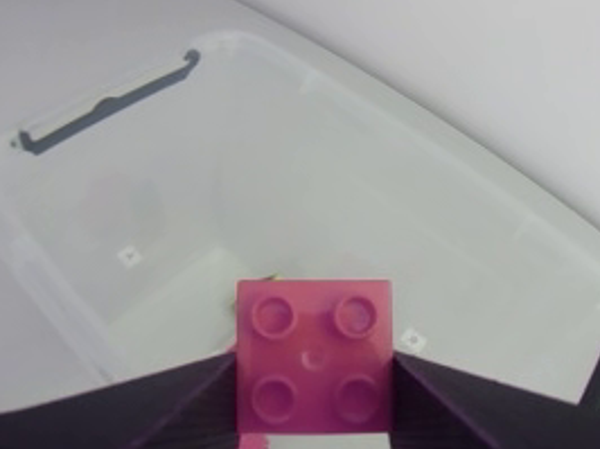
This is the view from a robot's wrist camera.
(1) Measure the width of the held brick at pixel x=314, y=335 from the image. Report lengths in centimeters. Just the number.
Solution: 2.9
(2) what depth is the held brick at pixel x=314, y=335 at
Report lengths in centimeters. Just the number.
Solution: 9.7
